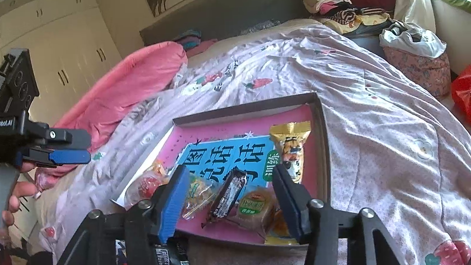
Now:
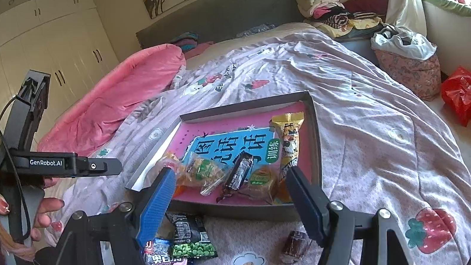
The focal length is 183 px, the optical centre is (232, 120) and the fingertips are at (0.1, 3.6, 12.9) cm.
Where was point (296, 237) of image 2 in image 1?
out of view
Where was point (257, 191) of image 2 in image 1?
[247, 222]
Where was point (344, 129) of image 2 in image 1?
[358, 140]
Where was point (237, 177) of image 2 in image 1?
[225, 201]
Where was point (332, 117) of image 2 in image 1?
[344, 124]
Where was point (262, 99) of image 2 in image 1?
[263, 101]
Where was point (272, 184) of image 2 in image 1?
[267, 215]
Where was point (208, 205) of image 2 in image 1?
[189, 233]
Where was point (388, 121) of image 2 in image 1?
[409, 130]
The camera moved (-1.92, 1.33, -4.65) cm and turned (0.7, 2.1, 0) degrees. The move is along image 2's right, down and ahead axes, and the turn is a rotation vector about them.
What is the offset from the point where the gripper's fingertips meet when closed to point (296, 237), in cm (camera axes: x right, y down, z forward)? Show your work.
Same point in image 1: out of view, so can't triangulate
Depth by eye ≈ 14.5 cm
Right of the camera ≈ 6.4 cm
Down from the camera ≈ 11.5 cm
From the fingertips = (right, down, depth) − fingertips = (6.4, 11.5, 14.5) − (0.1, 3.6, 12.9) = (6.3, 7.9, 1.6) cm
Would the fingertips close on that exact spot? no
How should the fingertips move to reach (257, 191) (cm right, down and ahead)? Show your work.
Same point in image 1: (247, 222)
Lens distortion: too large to triangulate
Depth by eye ≈ 19.0 cm
Right of the camera ≈ 2.8 cm
Down from the camera ≈ 7.8 cm
From the fingertips = (right, down, depth) − fingertips = (2.8, 7.8, 19.0) − (0.1, 3.6, 12.9) = (2.7, 4.2, 6.1) cm
Would the fingertips close on that exact spot? no
